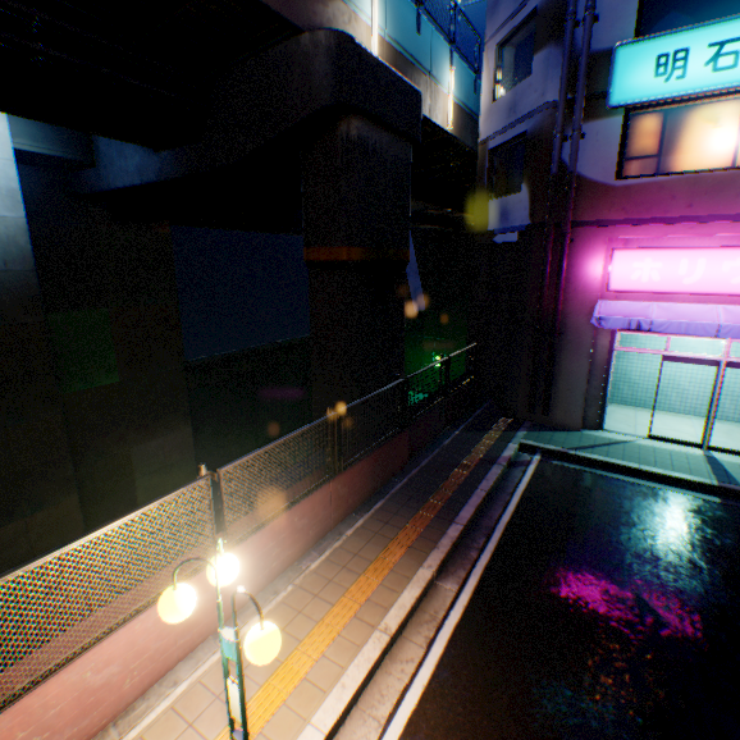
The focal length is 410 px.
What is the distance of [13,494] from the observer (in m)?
12.6

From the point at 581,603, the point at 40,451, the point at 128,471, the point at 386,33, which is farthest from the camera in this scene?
the point at 128,471

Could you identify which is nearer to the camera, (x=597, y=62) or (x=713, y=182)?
(x=713, y=182)

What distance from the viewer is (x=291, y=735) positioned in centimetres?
427

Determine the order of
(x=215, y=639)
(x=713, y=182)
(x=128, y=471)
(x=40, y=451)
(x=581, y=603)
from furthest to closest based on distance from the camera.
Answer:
(x=128, y=471)
(x=40, y=451)
(x=713, y=182)
(x=581, y=603)
(x=215, y=639)

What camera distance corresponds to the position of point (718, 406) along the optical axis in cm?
1275

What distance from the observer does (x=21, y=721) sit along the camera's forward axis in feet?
11.9

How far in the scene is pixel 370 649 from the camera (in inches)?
205

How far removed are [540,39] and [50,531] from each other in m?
20.8

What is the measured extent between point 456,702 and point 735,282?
10625 millimetres

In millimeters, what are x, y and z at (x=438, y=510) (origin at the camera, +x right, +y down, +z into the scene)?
(1355, 2770, 8115)

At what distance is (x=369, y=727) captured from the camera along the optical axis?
4517 mm

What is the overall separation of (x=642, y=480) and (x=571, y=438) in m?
2.09

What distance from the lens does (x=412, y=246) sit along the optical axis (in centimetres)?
4287

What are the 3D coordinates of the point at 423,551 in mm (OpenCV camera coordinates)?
(903, 3072, 6971)

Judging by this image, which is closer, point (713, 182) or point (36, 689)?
point (36, 689)

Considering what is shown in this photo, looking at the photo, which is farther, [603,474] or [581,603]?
[603,474]

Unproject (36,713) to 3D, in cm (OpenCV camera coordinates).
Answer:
(-301, 310, 373)

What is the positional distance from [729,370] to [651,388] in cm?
206

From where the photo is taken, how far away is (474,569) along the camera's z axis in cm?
686

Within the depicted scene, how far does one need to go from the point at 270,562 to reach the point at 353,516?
6.83 ft

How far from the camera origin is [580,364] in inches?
454

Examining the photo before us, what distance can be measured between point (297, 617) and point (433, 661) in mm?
1876
